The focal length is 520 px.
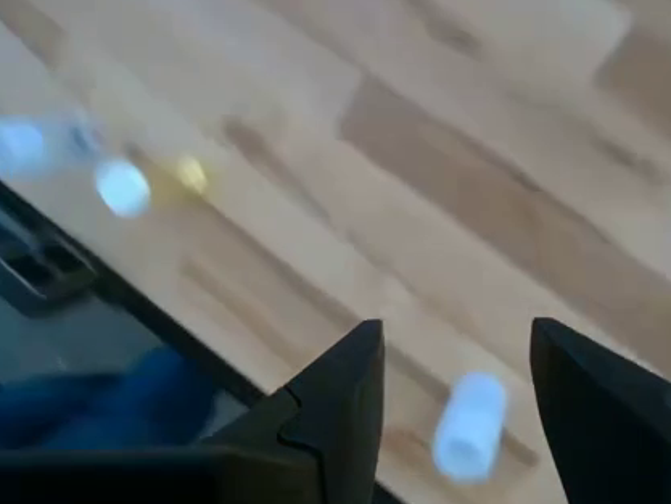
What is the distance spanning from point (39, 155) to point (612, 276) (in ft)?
1.104

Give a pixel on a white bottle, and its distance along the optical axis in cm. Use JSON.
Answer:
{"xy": [465, 427], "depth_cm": 25.8}

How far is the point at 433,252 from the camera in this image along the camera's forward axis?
297 mm

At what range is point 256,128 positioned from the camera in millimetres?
322

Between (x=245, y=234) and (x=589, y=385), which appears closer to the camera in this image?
(x=589, y=385)

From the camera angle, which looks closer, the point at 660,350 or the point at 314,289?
the point at 660,350

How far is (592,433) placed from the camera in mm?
73

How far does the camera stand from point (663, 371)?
261 millimetres

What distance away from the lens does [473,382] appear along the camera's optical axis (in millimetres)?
306

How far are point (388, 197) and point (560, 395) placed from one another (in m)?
0.223

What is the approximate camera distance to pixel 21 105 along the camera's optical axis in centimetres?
39.6

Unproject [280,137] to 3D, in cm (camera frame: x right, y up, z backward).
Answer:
(-3.1, 6.8, -31.7)

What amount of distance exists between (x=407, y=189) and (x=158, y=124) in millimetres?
170

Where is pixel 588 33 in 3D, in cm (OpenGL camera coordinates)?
(12.1, 10.5, -23.3)

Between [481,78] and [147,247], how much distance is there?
25.4cm

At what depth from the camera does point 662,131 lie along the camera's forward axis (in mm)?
231

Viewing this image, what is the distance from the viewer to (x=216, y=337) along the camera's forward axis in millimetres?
383

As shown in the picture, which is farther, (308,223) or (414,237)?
(308,223)
